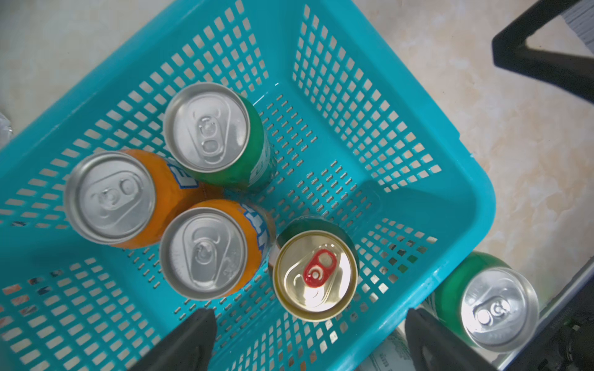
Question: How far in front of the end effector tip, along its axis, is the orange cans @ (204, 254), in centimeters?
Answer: 3.6 cm or so.

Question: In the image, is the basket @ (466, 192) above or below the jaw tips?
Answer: The basket @ (466, 192) appears above the jaw tips in the image.

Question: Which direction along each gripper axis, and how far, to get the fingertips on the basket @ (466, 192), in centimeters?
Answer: It's 11.7 cm right, 2.3 cm up and 7.2 cm forward.

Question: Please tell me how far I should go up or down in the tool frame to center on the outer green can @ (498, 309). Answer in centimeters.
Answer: Shift 3.8 cm down.

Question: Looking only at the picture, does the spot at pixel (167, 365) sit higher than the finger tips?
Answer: No.

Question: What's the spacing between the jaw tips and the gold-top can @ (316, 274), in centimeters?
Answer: It measures 3.5 cm.

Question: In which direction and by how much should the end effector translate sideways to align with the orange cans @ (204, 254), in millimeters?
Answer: Something like 61 mm left.

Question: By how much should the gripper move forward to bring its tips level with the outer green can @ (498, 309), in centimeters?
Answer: Approx. 2.9 cm.

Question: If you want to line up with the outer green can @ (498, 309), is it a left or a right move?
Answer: Right, judging by the image.

